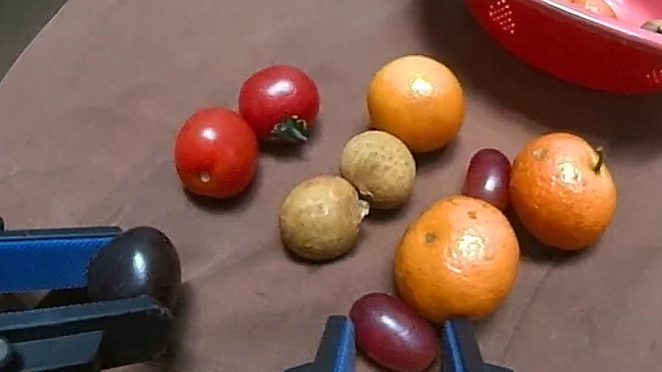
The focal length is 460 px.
1. If a caption for this image read 'the red colander is on the left, the red grape at (395, 343) is on the right', would the caption contain an error?
Yes
2. If the red grape at (395, 343) and the red colander are sorted by x with reverse=False, which ends up last, the red colander or the red grape at (395, 343)?
The red colander
